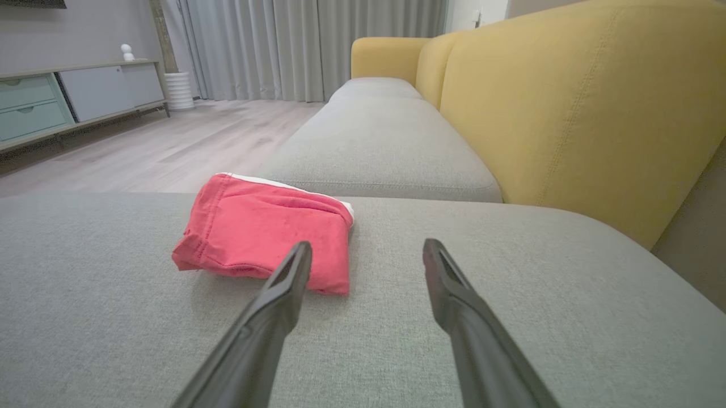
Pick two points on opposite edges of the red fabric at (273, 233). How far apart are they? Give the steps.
True size ≈ 13.8 cm
Opposite edges: (190, 220), (347, 245)
Apparent size = sqrt((347 - 190)^2 + (245 - 220)^2) = 159 px
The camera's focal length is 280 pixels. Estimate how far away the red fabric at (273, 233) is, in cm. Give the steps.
Depth = focal length * true size / apparent size = 280 * 13.8 / 159 = 24.3 cm
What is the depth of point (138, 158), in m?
1.679
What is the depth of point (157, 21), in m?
2.613
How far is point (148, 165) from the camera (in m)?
1.582
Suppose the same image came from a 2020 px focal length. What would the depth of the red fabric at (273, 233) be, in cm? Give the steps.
Depth = focal length * true size / apparent size = 2020 * 13.8 / 159 = 175.3 cm
